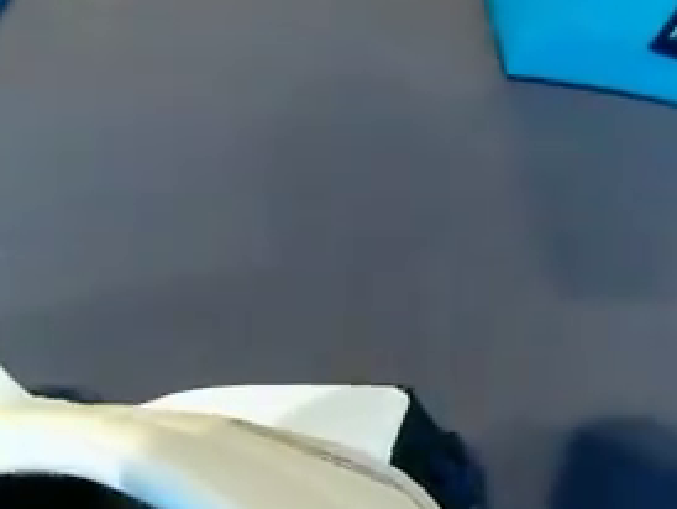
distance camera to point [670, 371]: 215 millimetres
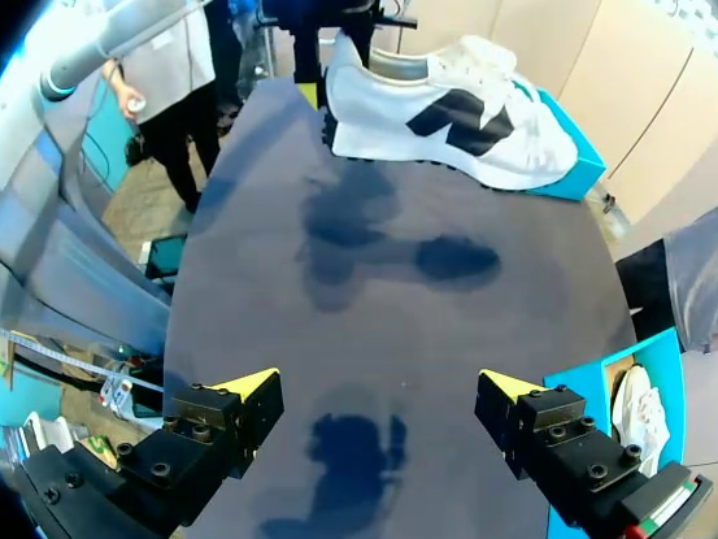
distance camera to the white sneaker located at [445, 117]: 201 millimetres
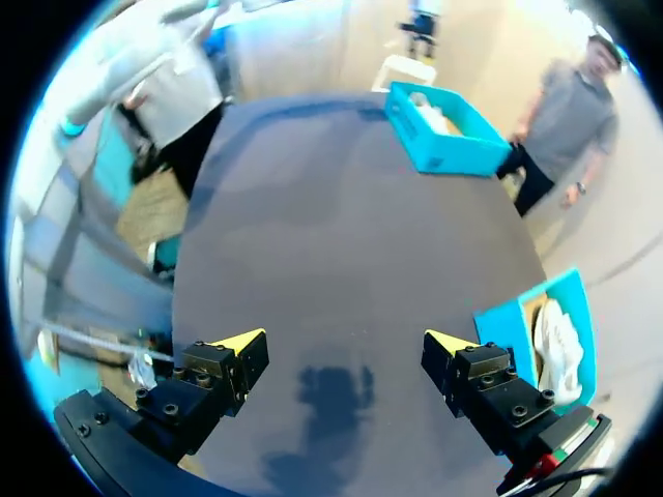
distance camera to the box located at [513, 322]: 277 millimetres
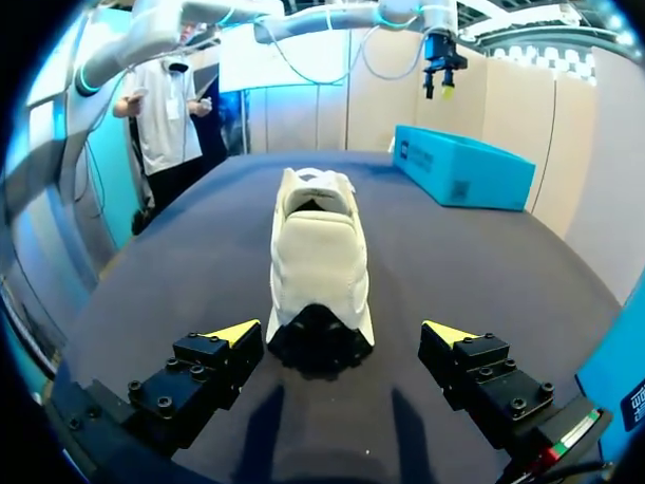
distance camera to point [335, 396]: 138 millimetres
